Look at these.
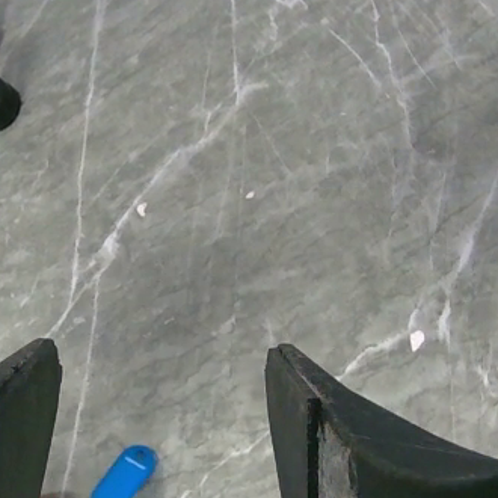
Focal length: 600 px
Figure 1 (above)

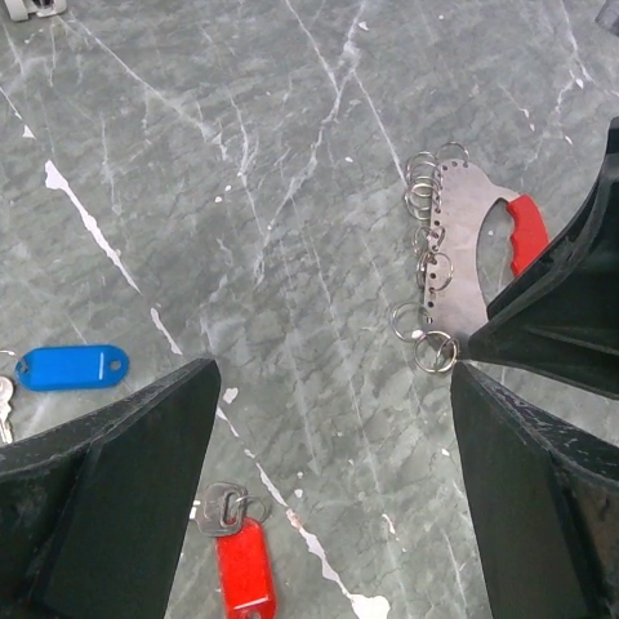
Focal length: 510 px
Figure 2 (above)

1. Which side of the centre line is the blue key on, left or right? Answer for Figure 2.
Left.
